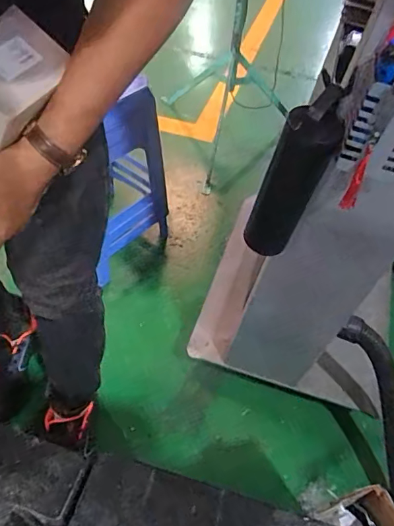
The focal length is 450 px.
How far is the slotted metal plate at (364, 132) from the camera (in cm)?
49.9
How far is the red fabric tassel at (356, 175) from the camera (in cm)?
52.7
